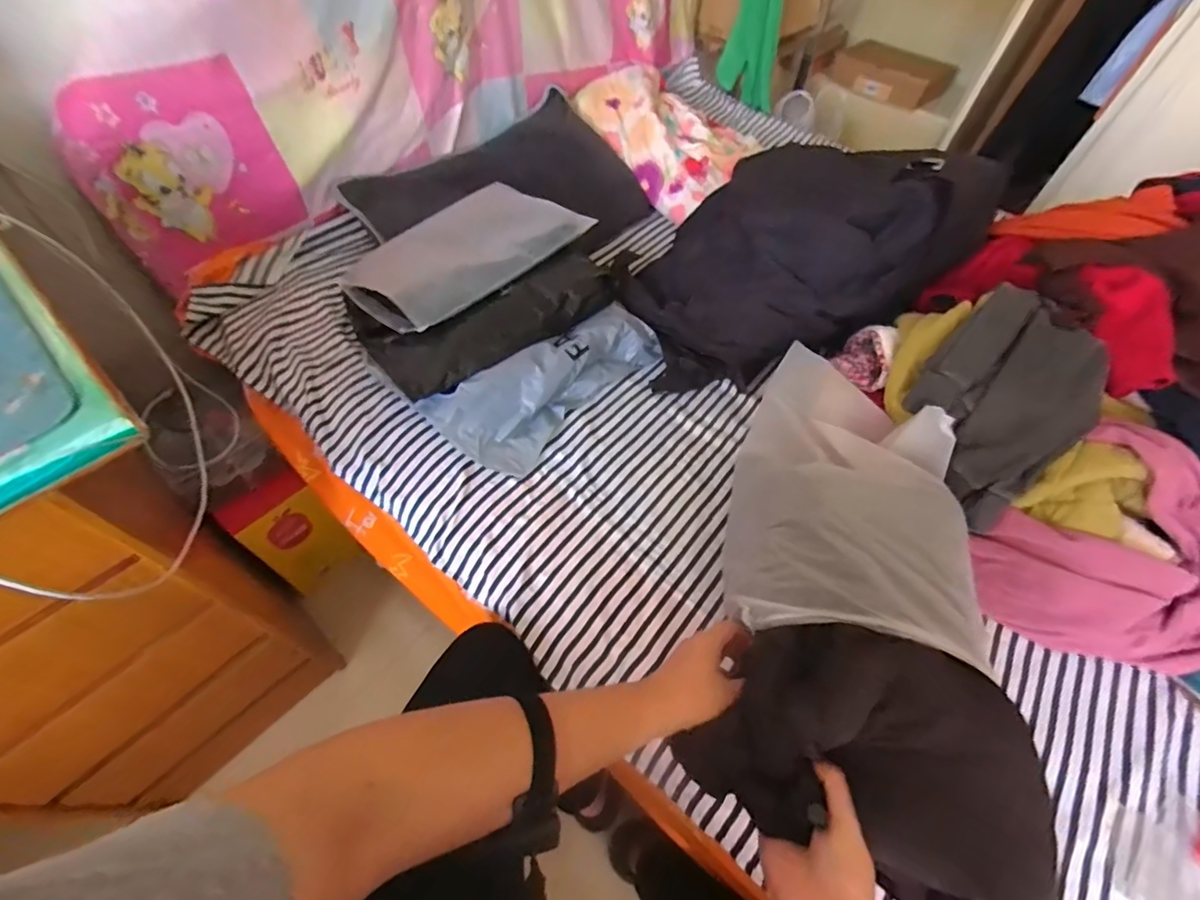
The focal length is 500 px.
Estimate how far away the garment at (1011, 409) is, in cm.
70.0
